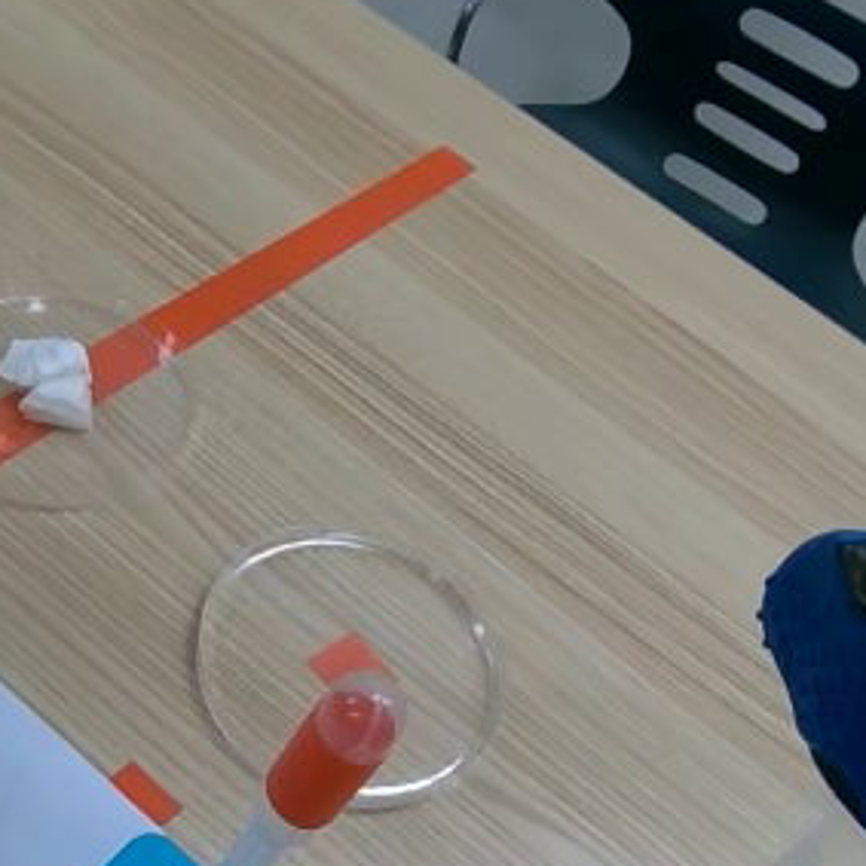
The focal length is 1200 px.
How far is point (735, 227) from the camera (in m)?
1.134
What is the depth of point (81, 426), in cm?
37.6
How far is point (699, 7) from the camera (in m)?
1.023
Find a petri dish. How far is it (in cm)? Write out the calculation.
Location: (304, 607)
Edges: (200, 623), (496, 712)
Size in pixels = sqrt((496 - 200)**2 + (712 - 623)**2) = 309 px
Physical size ~ 9.2 cm
Depth = focal length * physical size / size in pixels = 1200 * 9.2 / 309 = 35.7 cm
